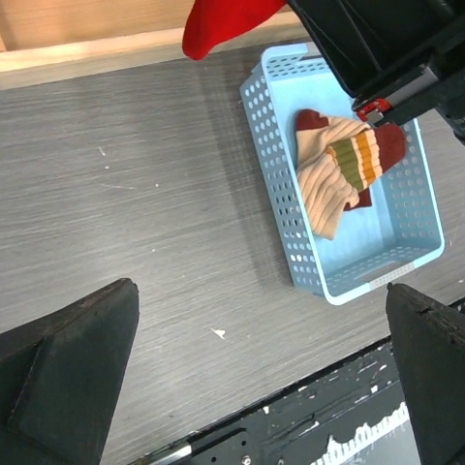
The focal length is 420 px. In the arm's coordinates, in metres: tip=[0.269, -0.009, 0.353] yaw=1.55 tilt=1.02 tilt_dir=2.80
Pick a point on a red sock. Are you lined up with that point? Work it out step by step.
Red sock: at (223, 18)
Where the gripper would land, going straight down: (121, 270)
Offset right in the picture ≈ 0.015 m
Offset up in the picture ≈ 0.147 m
Picture right, in the arm's axes = (cos(yaw), sin(yaw)) = (cos(1.55), sin(1.55)) = (0.021, 1.000)
Picture up, in the arm's axes = (-sin(yaw), cos(yaw)) = (-1.000, 0.021)
Move = offset right × picture right + offset up × picture up = 0.015 × (0.021, 1.000) + 0.147 × (-1.000, 0.021) = (-0.147, 0.018) m
New position = tip + move = (0.269, -0.009) + (-0.147, 0.018) = (0.122, 0.009) m
Distance to move = √((-0.147)² + 0.018²) = 0.148 m
Lined up (within 0.02 m)? 0.148 ≥ 0.02, so no
